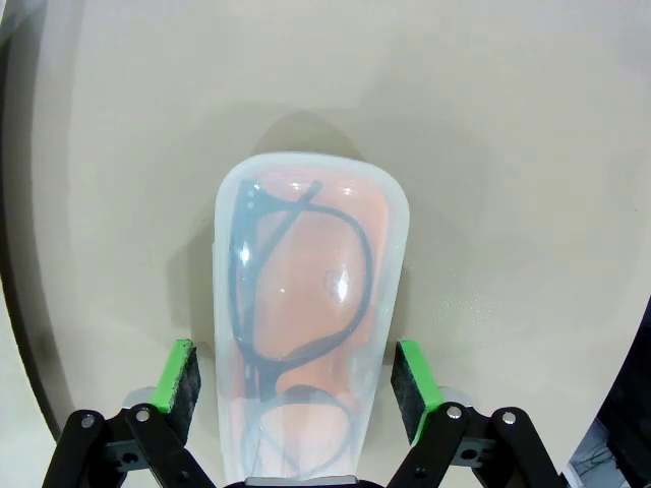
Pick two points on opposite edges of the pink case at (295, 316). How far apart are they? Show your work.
Actual size ≈ 6.8 cm
Edges: (214, 316), (392, 316)
Size in the image = 392 - 214 = 178 px
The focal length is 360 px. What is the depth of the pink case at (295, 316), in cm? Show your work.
Distance = focal length · actual size / size in the image = 360 · 6.8 / 178 = 13.8 cm
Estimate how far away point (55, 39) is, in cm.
10.4
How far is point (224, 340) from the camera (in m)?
0.13
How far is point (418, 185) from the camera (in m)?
0.13
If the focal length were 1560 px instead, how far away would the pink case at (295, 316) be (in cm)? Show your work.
Distance = focal length · actual size / size in the image = 1560 · 6.8 / 178 = 59.6 cm
